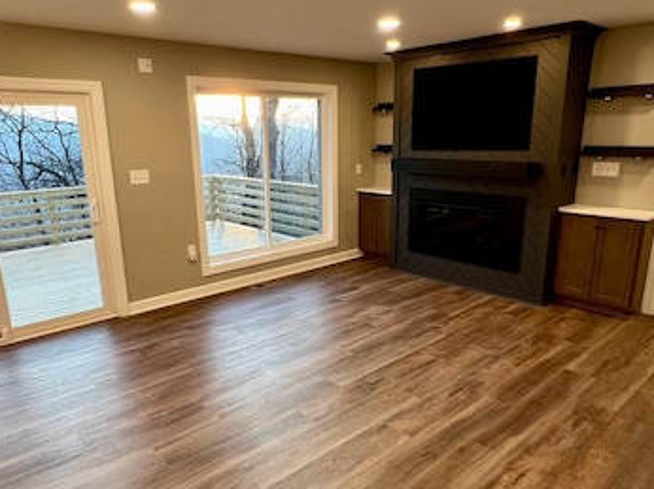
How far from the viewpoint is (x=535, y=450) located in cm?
238

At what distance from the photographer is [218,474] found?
218cm

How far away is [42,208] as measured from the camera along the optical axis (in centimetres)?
394

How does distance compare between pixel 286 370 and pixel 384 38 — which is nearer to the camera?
pixel 286 370

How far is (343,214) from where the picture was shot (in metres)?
6.04

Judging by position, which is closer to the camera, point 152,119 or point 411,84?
point 152,119

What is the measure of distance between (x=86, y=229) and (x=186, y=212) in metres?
0.91

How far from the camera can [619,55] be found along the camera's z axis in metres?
4.13

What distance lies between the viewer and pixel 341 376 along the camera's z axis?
10.1ft

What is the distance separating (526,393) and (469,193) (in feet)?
7.82

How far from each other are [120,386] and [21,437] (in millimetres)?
623

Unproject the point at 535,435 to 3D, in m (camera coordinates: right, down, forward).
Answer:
(1.10, 1.02, 2.51)

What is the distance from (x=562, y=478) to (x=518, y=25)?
3439 millimetres

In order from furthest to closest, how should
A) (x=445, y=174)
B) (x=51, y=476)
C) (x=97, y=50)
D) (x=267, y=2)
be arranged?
1. (x=445, y=174)
2. (x=97, y=50)
3. (x=267, y=2)
4. (x=51, y=476)

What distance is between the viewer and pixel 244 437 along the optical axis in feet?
8.10

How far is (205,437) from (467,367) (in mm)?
1801

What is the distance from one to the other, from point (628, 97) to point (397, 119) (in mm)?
2101

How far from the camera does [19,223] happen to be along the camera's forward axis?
3.81m

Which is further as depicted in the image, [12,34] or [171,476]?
[12,34]

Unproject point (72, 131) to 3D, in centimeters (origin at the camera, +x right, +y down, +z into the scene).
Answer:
(-214, -94, 384)

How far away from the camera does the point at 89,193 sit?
393 cm

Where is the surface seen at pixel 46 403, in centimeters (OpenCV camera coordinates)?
(-174, 99, 277)

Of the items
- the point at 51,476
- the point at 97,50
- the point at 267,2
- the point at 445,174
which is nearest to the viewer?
the point at 51,476
